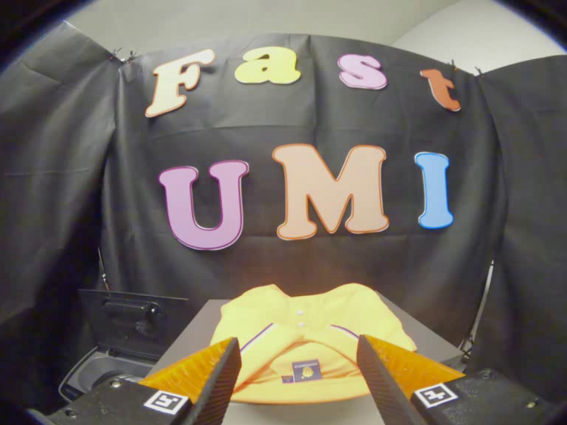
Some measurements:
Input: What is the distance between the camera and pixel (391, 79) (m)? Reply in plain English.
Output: The z-distance from the camera to pixel (391, 79) is 0.695 m.
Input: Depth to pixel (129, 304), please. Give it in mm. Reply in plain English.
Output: Along the camera's viewing axis, pixel (129, 304) is 453 mm out.
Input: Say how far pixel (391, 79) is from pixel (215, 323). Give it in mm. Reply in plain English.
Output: As the crow flies, pixel (391, 79) to pixel (215, 323) is 979 mm.
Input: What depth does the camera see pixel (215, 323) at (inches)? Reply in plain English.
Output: Pixel (215, 323) is at a depth of 13.8 in.
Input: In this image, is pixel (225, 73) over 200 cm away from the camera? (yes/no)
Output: No.
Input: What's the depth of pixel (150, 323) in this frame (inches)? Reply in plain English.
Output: In camera coordinates, pixel (150, 323) has a depth of 17.8 in.
